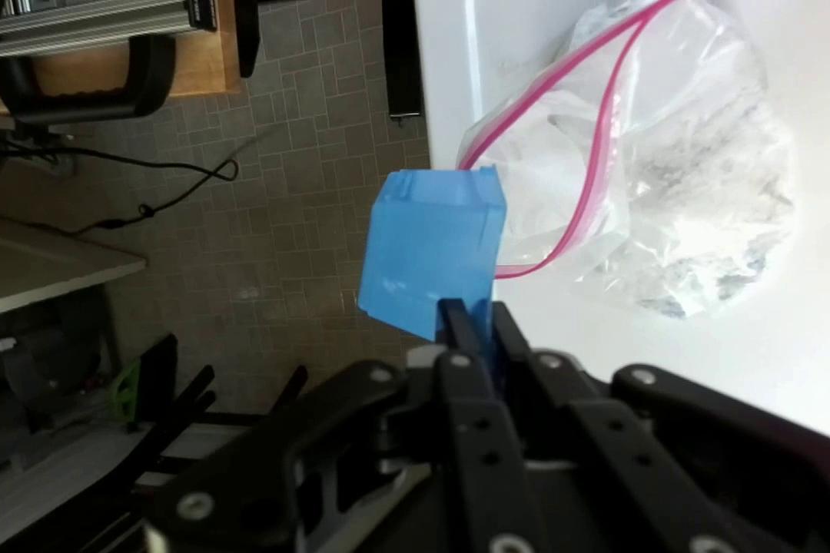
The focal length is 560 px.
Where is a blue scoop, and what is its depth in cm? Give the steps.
Location: (436, 237)
Opposite edges: (420, 337), (444, 170)
Size in the image = √((444 - 420)² + (337 - 170)²) = 169 px
Actual size ≈ 5.2 cm
Distance from the camera = focal length × actual size / size in the image = 560 × 5.2 / 169 = 17.2 cm
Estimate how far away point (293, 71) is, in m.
1.378
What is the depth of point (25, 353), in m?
1.569
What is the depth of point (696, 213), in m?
0.335
